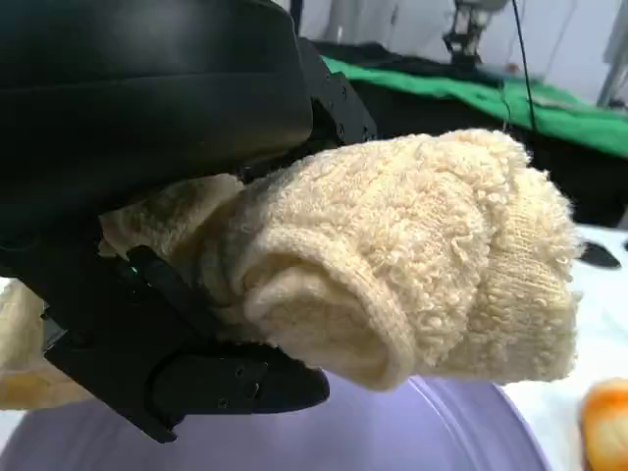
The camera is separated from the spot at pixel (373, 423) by 18.1cm.
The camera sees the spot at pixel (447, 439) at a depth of 17.8cm.
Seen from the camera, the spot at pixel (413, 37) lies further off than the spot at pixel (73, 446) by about 154.3cm.
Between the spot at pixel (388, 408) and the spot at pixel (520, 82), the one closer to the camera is the spot at pixel (388, 408).
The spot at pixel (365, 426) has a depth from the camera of 17.9cm.
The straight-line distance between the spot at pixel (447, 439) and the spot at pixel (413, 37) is 183.2cm.
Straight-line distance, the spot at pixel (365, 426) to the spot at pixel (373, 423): 0.4cm.
